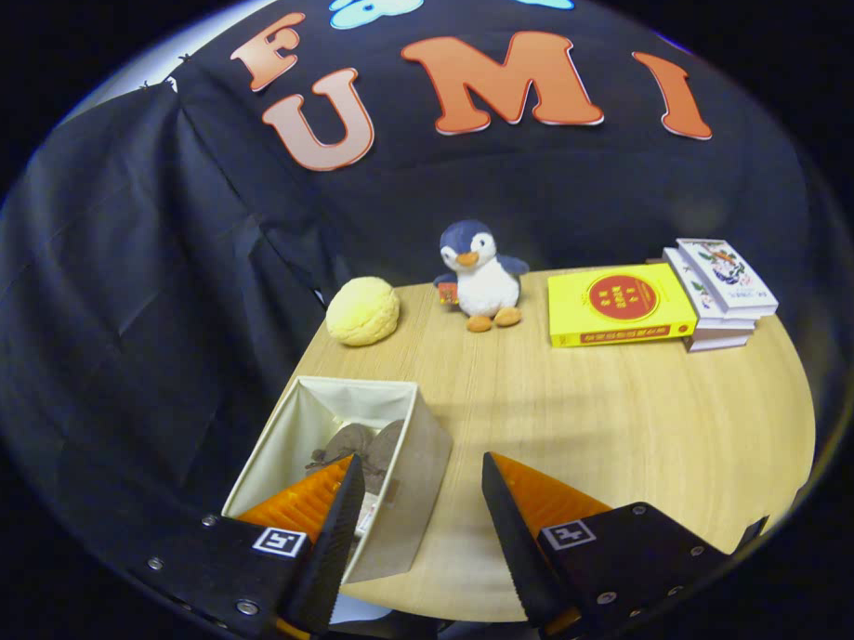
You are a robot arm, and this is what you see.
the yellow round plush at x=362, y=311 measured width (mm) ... 149
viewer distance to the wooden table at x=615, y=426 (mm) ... 349
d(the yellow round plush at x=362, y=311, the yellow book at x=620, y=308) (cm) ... 47.5
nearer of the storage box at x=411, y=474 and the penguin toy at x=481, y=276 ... storage box
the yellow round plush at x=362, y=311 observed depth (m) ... 0.589
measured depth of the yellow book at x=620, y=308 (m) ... 0.433
